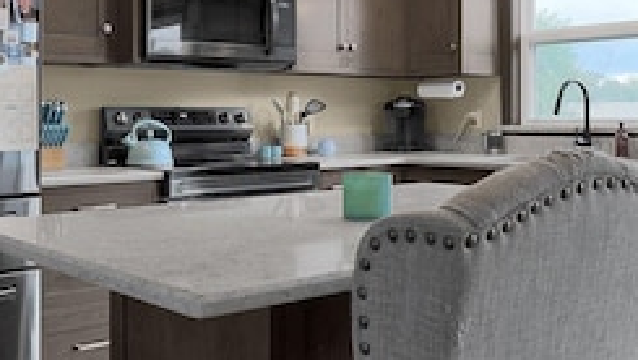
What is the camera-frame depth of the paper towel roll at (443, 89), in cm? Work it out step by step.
Edge pixels: (415, 92), (466, 88)
Real size across the line of sight ≈ 27.9 cm
Size in the image = √((466 - 415)² + (92 - 88)²) = 51 px
Focal length ≈ 850 px
Depth = focal length × real size / size in the image = 850 × 27.9 / 51 = 465.0 cm
